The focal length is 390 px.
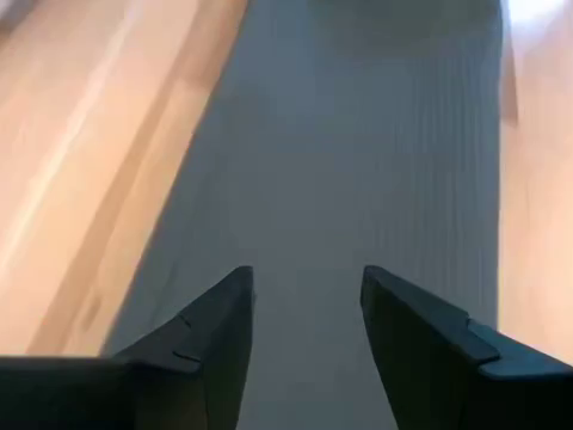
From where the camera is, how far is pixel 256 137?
227 mm

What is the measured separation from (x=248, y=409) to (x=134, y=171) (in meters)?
0.136

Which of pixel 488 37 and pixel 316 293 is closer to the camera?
pixel 316 293

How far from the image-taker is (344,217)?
21.1 cm

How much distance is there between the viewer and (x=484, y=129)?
0.247 metres

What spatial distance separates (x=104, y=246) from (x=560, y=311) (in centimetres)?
23.3

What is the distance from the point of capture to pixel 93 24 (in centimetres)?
25.3

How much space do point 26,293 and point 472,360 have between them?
192mm

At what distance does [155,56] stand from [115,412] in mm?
254

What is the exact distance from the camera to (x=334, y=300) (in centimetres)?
19.2

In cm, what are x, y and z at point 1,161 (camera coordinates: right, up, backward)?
(-15.8, 3.0, -20.3)

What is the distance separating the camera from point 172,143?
0.720ft

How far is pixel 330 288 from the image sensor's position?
194mm

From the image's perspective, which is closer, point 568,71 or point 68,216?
point 68,216

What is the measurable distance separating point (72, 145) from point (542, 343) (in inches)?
10.54

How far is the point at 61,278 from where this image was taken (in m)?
0.180

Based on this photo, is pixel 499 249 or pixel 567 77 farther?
pixel 567 77

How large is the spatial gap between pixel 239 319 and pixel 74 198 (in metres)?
0.159

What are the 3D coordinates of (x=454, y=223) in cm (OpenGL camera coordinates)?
(9.1, -0.5, -21.7)

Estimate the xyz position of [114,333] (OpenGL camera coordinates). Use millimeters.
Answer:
(-80, -55, -173)

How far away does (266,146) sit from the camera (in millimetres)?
226
